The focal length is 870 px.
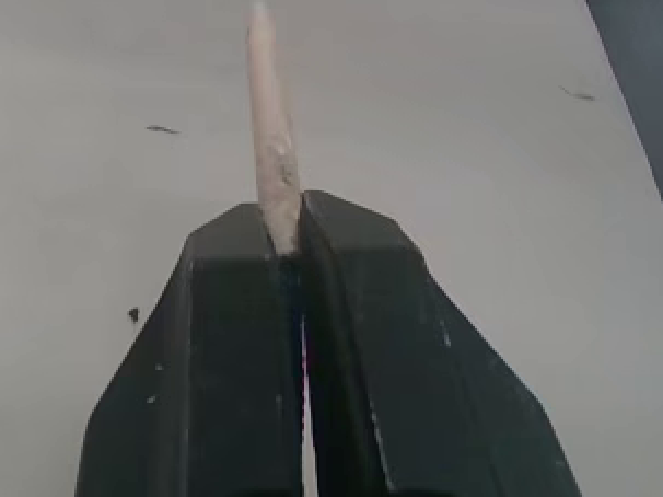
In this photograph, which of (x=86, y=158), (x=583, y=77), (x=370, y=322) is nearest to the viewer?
(x=370, y=322)

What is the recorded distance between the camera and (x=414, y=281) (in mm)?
77

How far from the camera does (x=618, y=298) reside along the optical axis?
0.546 ft

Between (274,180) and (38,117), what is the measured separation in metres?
0.09

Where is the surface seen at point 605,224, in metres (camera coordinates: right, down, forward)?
(0.053, -0.005, 0.179)

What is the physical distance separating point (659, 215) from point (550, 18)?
0.225ft

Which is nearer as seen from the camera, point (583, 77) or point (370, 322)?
point (370, 322)

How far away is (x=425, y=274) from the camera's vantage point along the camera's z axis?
79mm

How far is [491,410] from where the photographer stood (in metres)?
0.07

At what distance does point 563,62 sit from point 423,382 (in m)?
0.16

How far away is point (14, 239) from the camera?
14.7 centimetres

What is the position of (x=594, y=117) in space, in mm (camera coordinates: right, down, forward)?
(58, -30, 200)

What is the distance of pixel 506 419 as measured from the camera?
6.9cm

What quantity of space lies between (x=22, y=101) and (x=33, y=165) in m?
0.02

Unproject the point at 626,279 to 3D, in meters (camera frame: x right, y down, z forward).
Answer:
(0.054, 0.005, 0.170)

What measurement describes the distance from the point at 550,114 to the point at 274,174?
0.11 m

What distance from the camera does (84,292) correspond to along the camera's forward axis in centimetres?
14.2

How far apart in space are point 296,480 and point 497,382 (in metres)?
0.02

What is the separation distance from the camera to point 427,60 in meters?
0.20

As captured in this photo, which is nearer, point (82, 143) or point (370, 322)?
point (370, 322)

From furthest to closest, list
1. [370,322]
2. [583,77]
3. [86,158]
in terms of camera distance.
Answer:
[583,77] > [86,158] > [370,322]

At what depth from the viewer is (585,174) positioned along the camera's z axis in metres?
0.19
